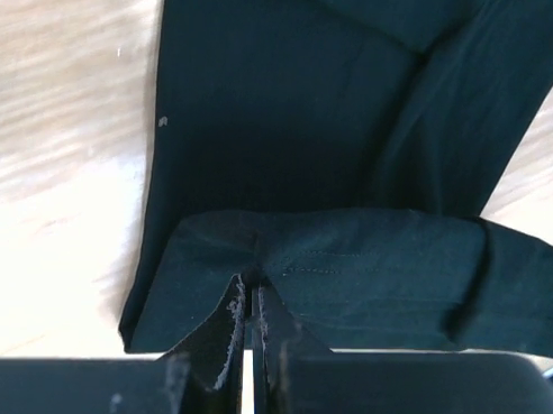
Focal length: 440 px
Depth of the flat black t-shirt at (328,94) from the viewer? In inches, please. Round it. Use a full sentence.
From the look of it, the flat black t-shirt at (328,94) is 10 in from the camera.
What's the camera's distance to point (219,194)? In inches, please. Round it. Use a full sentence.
The distance between the lens and point (219,194) is 9 in.
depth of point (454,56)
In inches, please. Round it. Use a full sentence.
In camera coordinates, point (454,56) has a depth of 10 in.
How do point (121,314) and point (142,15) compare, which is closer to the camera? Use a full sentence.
Looking at point (121,314) and point (142,15), the camera sits closer to point (142,15).
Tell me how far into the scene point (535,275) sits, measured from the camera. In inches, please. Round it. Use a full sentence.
Looking through the camera, point (535,275) is about 9 in away.
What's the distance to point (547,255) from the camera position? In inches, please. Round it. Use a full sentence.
Point (547,255) is at a depth of 9 in.
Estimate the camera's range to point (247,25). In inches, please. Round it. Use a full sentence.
The picture puts point (247,25) at a depth of 8 in.
